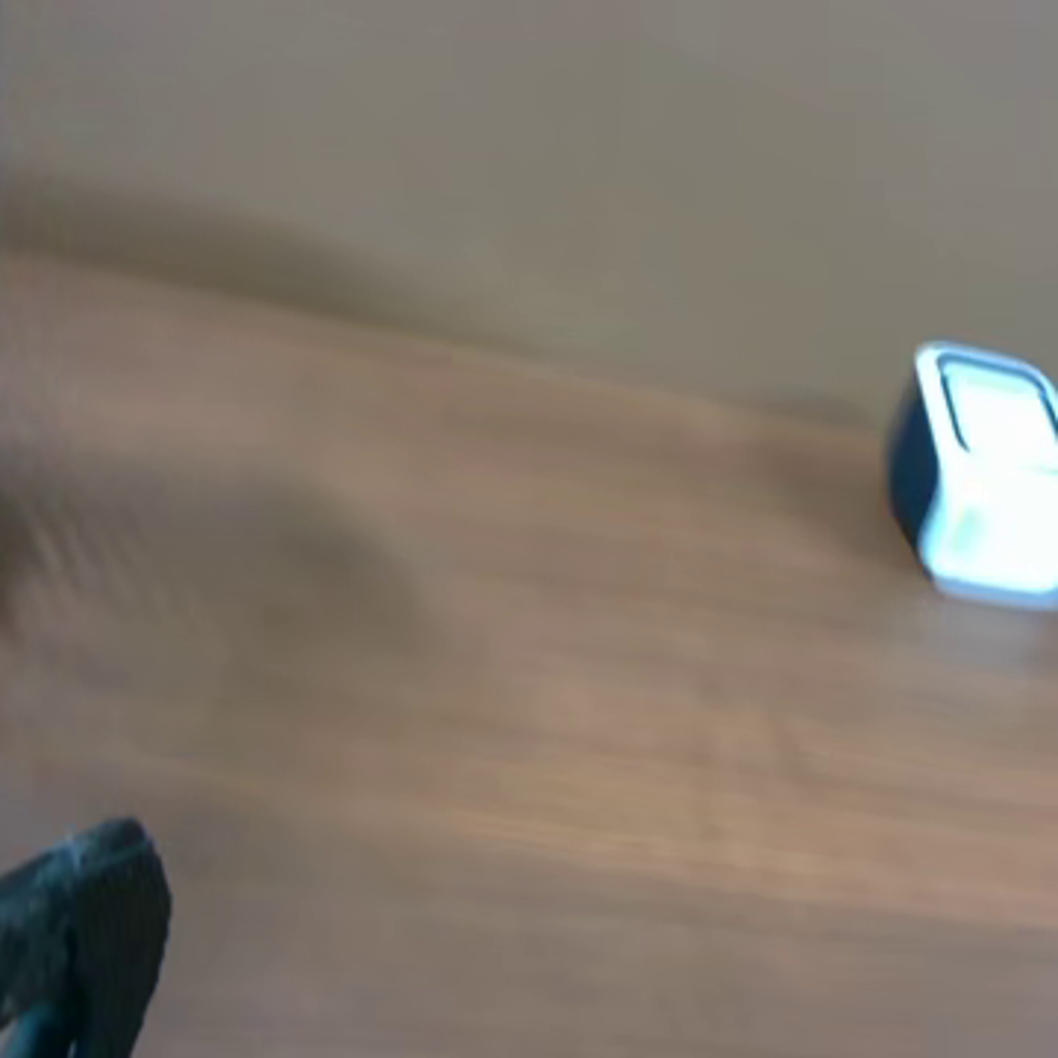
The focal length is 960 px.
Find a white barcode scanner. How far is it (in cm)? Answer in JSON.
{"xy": [988, 480], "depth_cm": 48.7}
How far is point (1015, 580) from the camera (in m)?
0.511
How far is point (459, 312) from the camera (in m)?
0.610
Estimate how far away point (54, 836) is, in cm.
26.5
